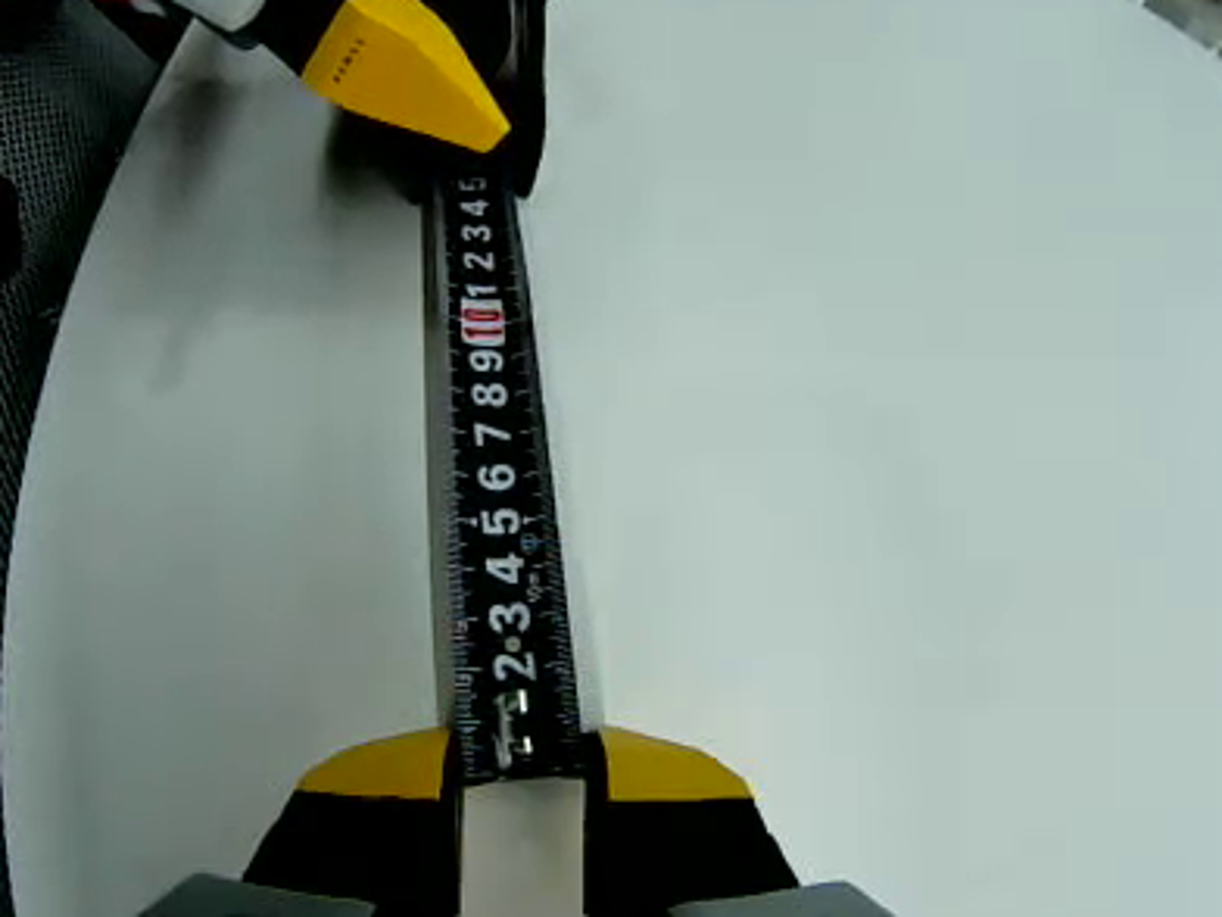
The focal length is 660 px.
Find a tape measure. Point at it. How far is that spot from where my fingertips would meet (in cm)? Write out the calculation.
Where the fingertips would meet: pixel (544, 703), depth: about 12.5 cm
Tape measure: pixel (512, 715), depth: about 10.8 cm
Ahead = object depth - fingertip depth = 10.8 - 12.5 = -1.7 cm
Right of the fingertips: about -0.6 cm
Down from the fingertips: about -0.6 cm
Straight-line distance = sqrt(ahead^2 + right^2 + down^2) = sqrt((-1.7)^2 + (-0.6)^2 + (-0.6)^2) = 1.9 cm
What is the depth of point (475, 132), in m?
0.153
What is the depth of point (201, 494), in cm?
14.9
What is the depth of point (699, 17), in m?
0.233
